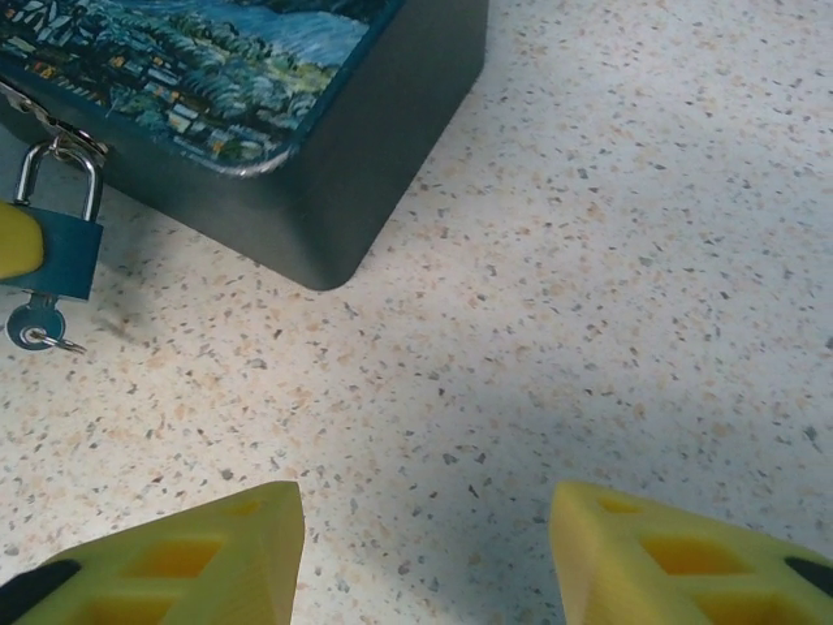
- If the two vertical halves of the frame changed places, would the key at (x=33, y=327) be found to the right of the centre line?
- yes
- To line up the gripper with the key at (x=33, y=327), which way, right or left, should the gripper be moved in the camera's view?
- left
